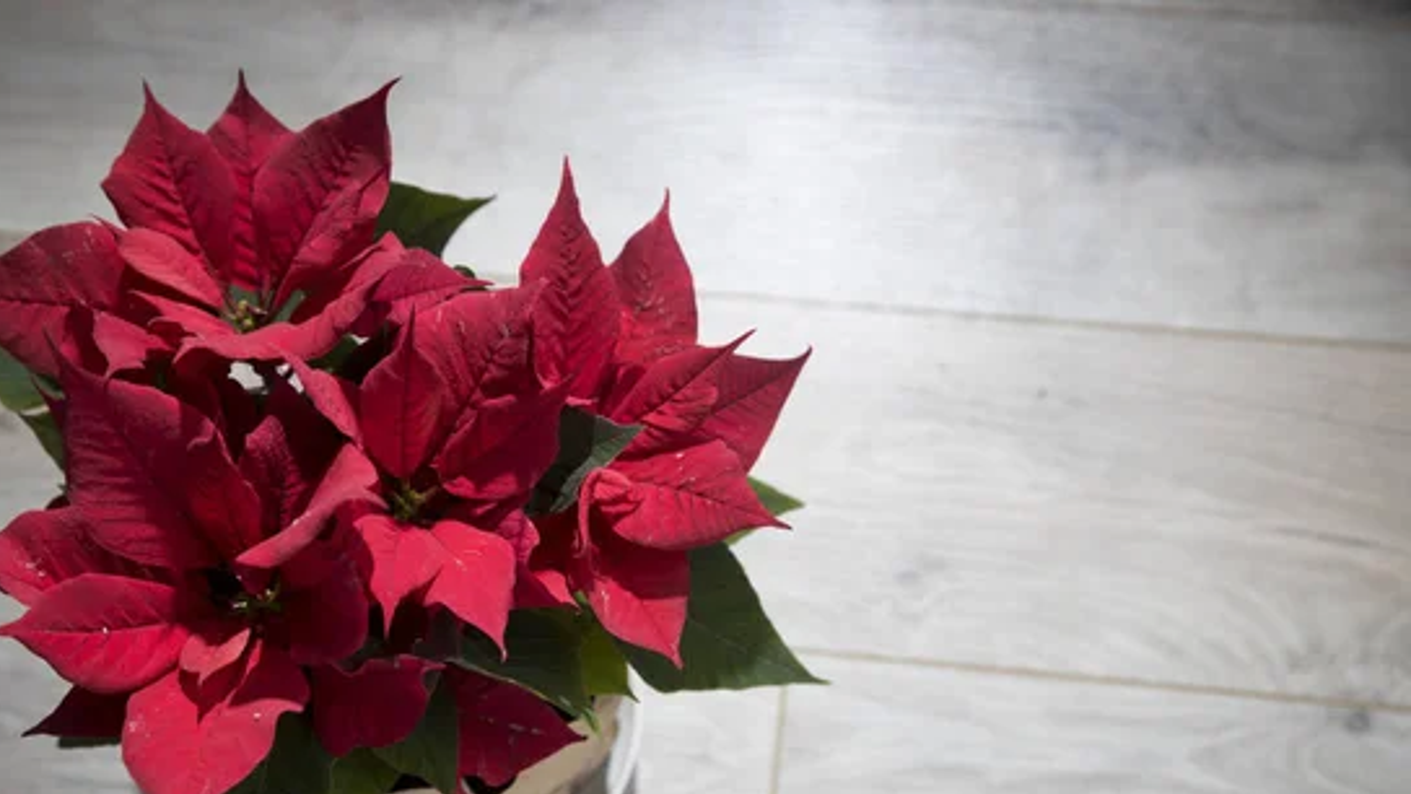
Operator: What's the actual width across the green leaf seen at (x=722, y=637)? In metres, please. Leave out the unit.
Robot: 0.061
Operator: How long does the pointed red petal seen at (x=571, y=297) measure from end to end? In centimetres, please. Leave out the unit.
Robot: 8.7
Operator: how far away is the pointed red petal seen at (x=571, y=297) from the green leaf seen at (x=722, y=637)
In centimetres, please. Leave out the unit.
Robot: 17.2
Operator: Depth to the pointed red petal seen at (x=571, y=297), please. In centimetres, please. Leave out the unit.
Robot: 86.9
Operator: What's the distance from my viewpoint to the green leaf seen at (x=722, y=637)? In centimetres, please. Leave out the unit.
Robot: 96.7
